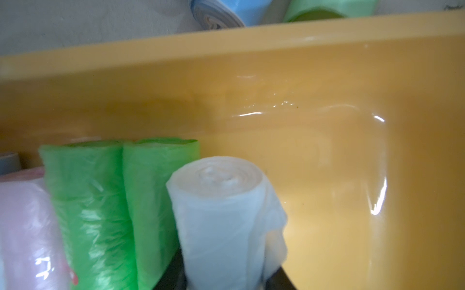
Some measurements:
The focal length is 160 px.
Input: I need to line up with the light green roll at pixel (327, 10). How far sideways?
A: 5.5 cm to the right
B: 5.5 cm to the left
Output: A
Input: I need to line up with the blue roll at pixel (217, 14). How far sideways in centimetres?
Output: 0.4 cm to the left
Input: In the direction the fingers point, how far is the blue roll at pixel (217, 14) ahead of the jaws?
A: 4.5 cm
B: 2.4 cm
Output: A
Input: The light green roll at pixel (327, 10): how far in front of the fingers, along the direction the hand points?
A: 2.4 cm
B: 4.5 cm
Output: B
